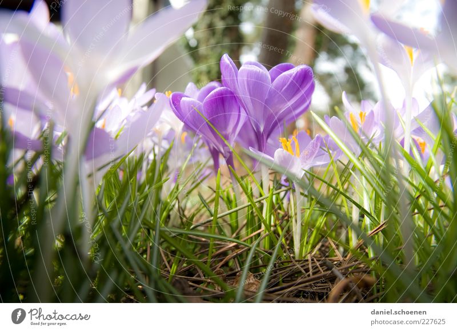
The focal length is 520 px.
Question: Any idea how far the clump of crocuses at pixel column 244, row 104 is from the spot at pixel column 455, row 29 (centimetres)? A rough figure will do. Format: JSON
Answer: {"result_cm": 11}

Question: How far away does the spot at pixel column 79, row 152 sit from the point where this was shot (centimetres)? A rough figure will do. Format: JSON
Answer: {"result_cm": 23}

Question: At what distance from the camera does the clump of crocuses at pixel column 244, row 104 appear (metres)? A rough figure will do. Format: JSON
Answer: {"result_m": 0.25}

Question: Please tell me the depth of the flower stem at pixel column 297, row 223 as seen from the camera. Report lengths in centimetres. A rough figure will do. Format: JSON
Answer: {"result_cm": 25}

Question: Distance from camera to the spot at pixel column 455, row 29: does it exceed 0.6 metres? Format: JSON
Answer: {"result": false}

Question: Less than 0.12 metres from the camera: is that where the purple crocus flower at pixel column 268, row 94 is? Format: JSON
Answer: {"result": false}

